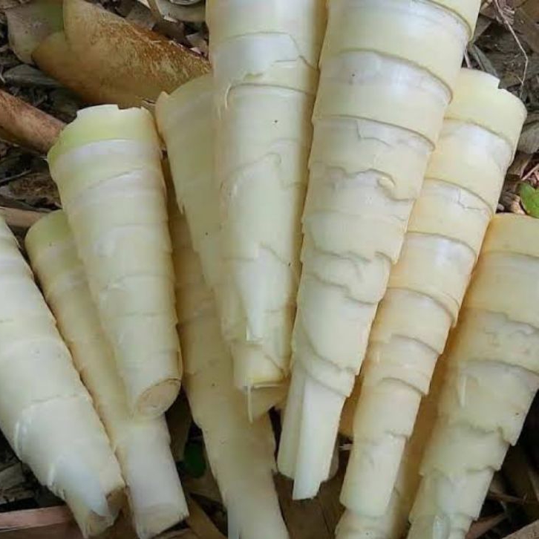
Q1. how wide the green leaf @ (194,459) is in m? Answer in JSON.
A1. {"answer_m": 0.015}

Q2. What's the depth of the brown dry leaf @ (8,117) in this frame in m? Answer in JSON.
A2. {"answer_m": 1.243}

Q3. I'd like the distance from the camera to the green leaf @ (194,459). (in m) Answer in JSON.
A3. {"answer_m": 1.120}

